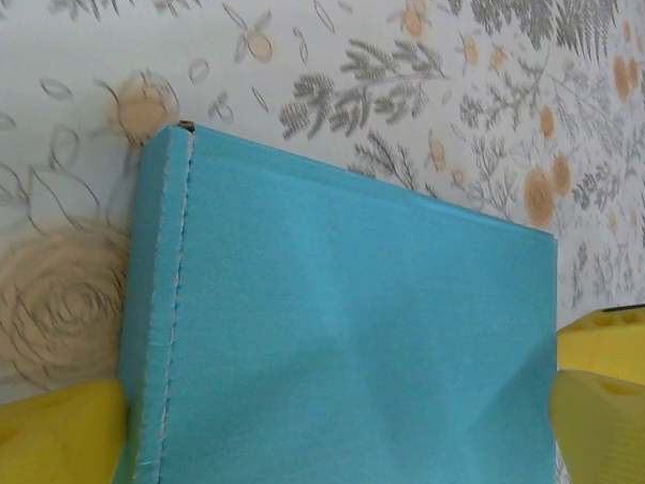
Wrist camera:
1. What's the depth of the point at (305,106) in this frame?
A. 30.8 cm B. 15.3 cm C. 7.6 cm D. 3.8 cm
B
2. In three-dimensional space, how far apart are the point at (305,106) and the point at (496,46)?
A. 6.9 cm B. 15.2 cm C. 10.3 cm
B
3. How much more remote from the camera is the point at (577,67) than the point at (496,46)?
A. 5.0 cm B. 7.7 cm
B
4. Farther one, the point at (605,459) or the point at (345,159)?
A. the point at (345,159) B. the point at (605,459)
A
5. From this vantage point, how far off is the point at (507,453)?
A. 3.3 cm B. 17.2 cm C. 5.8 cm D. 9.9 cm
B
6. is the point at (191,110) further away than 21 cm from cam
A. Yes B. No
B
